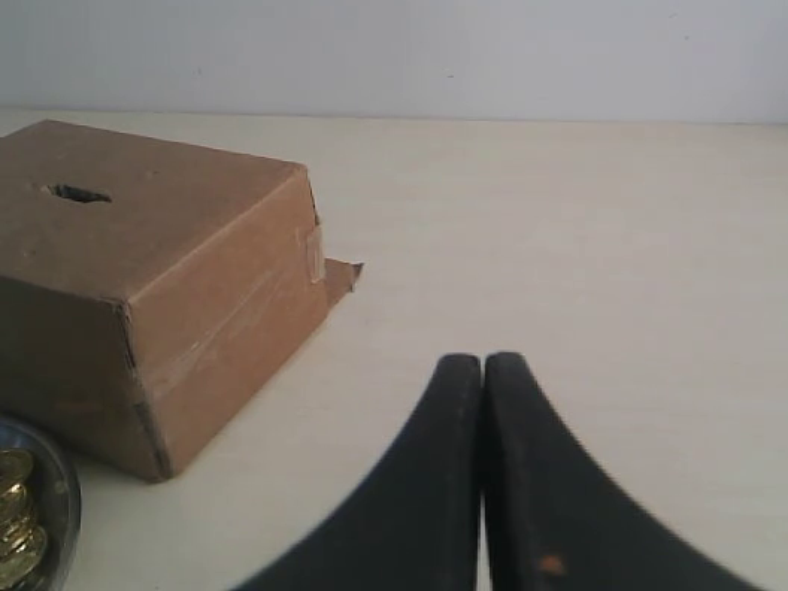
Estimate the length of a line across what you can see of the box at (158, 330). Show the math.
True span: about 17.2 cm
Edge pixels: (134, 474), (190, 144)
Span in the image = sqrt((190 - 134)^2 + (474 - 144)^2) = 335 px
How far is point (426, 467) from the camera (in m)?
0.08
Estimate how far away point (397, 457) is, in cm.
8.3
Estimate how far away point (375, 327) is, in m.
0.44
